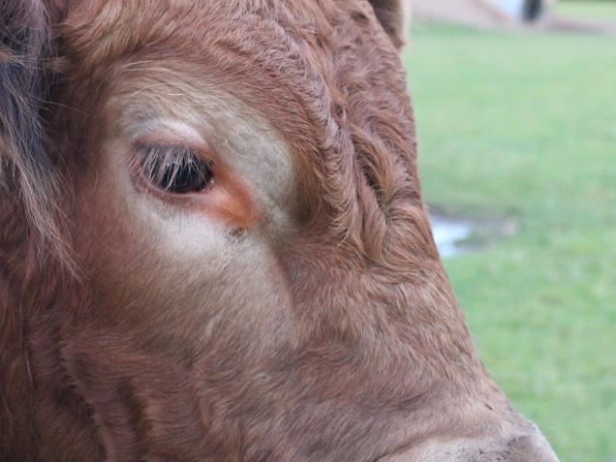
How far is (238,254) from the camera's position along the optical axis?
6.99 ft

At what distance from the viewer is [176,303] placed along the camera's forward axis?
213cm

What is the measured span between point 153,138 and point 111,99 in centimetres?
12

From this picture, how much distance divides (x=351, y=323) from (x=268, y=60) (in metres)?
0.49

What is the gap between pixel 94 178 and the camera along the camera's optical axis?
218cm

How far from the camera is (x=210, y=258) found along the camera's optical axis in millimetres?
2127

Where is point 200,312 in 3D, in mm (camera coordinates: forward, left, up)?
(2129, 194, -147)

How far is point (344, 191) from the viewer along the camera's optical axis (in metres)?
2.10

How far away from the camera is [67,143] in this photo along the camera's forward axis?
7.15 ft

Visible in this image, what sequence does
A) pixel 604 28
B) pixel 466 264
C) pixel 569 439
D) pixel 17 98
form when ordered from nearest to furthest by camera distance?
pixel 17 98 < pixel 569 439 < pixel 466 264 < pixel 604 28

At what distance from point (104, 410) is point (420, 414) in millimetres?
599

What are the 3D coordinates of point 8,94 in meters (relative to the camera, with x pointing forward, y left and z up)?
(2.05, 0.53, 0.24)

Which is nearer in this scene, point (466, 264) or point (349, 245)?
point (349, 245)

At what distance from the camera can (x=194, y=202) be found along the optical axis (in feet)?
6.97

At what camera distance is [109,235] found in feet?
7.11

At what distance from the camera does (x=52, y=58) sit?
2130 mm

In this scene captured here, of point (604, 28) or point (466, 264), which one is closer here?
point (466, 264)

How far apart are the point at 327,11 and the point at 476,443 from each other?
0.88 meters

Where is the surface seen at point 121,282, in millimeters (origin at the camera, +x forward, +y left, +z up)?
(2157, 343, -94)

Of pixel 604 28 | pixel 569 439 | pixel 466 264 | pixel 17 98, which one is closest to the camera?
pixel 17 98

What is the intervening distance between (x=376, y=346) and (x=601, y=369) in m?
5.01

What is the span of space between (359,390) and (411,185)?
418 mm

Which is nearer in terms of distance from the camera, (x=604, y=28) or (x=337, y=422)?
(x=337, y=422)
